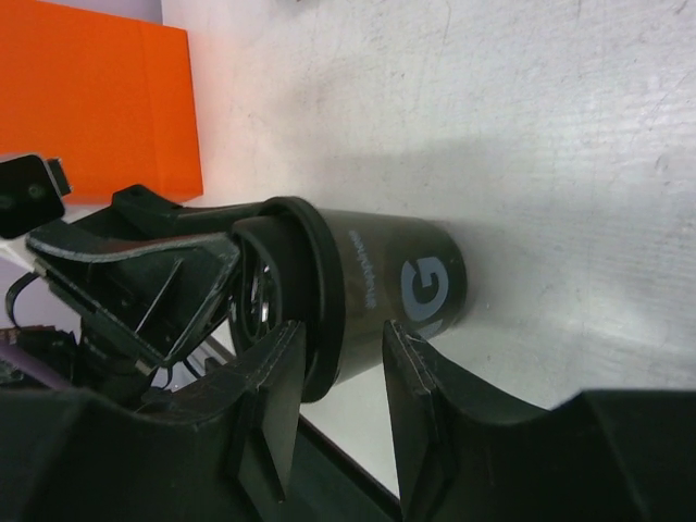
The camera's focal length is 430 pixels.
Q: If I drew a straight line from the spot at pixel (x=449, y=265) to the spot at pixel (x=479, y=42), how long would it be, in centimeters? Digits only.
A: 10.7
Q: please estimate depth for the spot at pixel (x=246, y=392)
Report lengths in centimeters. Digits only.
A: 8.2
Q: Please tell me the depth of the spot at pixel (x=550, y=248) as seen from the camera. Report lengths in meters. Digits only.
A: 0.183
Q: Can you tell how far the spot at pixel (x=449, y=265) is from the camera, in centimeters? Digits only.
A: 20.9
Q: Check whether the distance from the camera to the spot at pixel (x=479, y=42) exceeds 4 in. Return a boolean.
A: True
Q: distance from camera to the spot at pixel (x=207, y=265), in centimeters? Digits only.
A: 19.9
